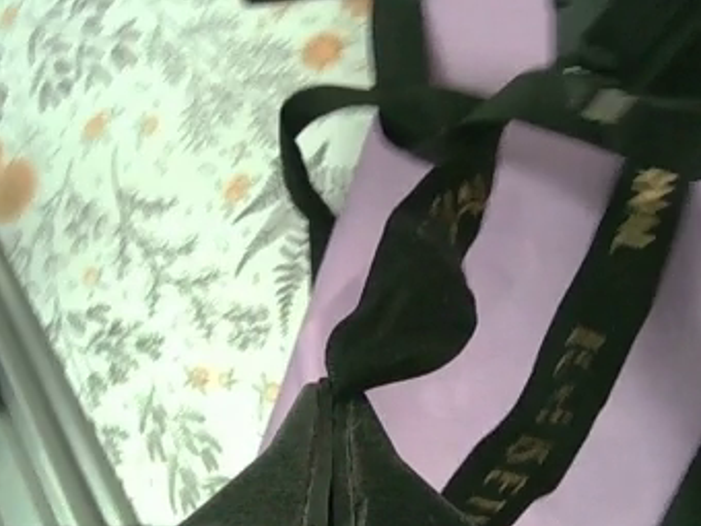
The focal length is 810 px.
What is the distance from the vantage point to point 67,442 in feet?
1.328

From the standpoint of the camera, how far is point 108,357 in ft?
1.343

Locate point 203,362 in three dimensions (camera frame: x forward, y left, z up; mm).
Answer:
(382, 70, -47)

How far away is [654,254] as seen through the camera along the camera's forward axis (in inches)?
10.77

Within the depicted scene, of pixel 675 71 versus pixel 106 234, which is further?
pixel 106 234

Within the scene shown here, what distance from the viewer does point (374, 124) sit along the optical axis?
358mm

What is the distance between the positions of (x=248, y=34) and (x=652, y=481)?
0.998 ft

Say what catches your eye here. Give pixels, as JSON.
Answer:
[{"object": "bunched ribbon", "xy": [407, 306]}]

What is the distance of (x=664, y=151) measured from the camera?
8.85 inches

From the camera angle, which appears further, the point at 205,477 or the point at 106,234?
the point at 106,234

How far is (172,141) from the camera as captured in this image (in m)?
0.439

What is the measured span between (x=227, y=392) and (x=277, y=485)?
0.282 m

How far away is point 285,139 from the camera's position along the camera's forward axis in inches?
15.32

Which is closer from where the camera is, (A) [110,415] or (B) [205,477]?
(B) [205,477]

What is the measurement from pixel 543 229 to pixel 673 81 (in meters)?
0.107

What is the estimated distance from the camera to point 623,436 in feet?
0.892

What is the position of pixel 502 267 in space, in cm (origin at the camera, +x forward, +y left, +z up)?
(30.1, -5.6, -0.2)
